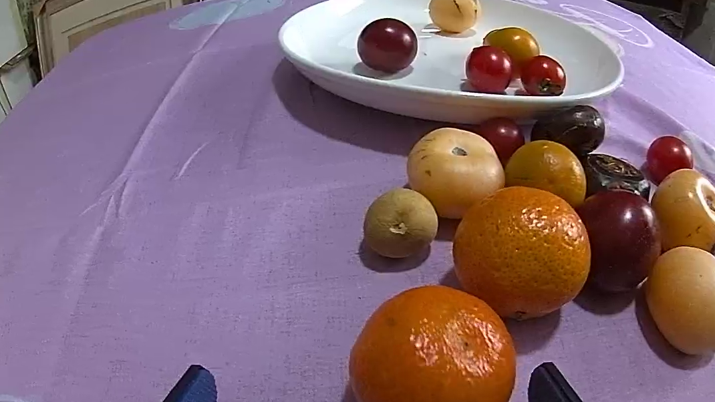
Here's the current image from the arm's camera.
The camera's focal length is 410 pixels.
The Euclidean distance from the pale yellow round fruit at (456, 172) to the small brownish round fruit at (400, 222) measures 0.033 metres.
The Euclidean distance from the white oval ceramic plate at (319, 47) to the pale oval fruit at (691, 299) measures 0.297 metres.
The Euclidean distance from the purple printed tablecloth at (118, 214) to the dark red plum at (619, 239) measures 0.243 metres.
